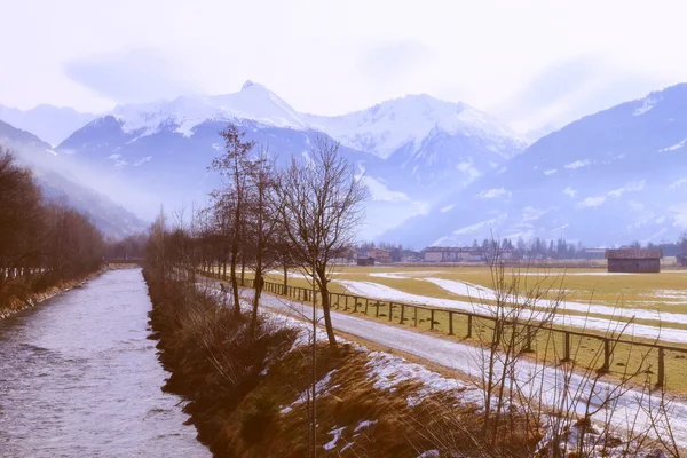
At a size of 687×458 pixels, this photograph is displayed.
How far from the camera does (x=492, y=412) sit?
12.6m

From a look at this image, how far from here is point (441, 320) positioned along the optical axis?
37.9 m

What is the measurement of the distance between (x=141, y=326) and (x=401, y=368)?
3277cm

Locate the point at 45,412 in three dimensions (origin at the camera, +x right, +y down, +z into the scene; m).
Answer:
(-10.62, 6.55, 22.84)

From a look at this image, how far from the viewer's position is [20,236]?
57.4m

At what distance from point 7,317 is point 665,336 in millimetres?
45498

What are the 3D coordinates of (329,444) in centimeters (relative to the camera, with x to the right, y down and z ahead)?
(-34, 518, 1541)

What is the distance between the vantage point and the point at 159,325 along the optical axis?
44.8m

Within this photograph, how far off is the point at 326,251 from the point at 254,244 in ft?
29.4

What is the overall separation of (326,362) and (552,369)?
755 cm

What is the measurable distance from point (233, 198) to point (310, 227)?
37.6 ft

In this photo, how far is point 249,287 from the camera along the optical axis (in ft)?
228

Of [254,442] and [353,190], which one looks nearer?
[254,442]

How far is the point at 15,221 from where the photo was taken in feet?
177

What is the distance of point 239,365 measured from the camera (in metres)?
25.8

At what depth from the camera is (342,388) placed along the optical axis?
18938mm

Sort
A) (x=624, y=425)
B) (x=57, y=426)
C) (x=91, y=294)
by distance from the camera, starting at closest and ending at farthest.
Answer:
(x=624, y=425)
(x=57, y=426)
(x=91, y=294)

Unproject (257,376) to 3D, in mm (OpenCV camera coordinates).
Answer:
(-3344, 5692, 24812)

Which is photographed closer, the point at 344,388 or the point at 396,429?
the point at 396,429

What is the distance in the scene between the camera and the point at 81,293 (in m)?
78.9

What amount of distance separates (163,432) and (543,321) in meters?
16.4

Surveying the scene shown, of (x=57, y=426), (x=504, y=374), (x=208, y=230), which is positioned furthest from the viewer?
(x=208, y=230)
